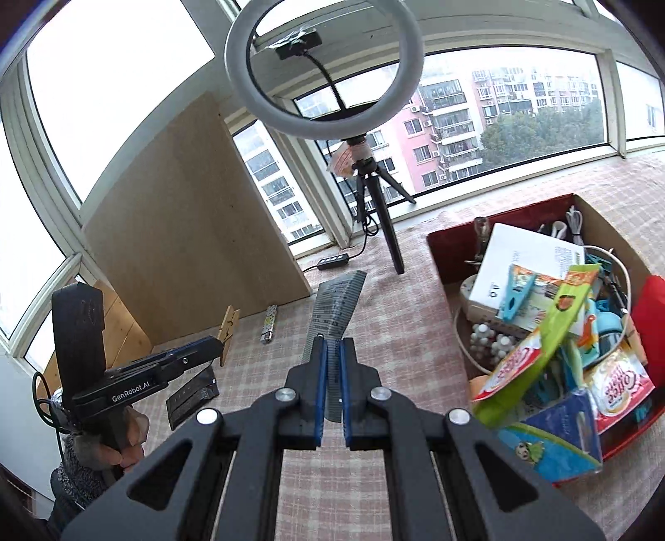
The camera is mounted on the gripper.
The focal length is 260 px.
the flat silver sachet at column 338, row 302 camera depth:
6 inches.
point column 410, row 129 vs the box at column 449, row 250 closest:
The box at column 449, row 250.
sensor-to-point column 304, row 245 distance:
22 inches.
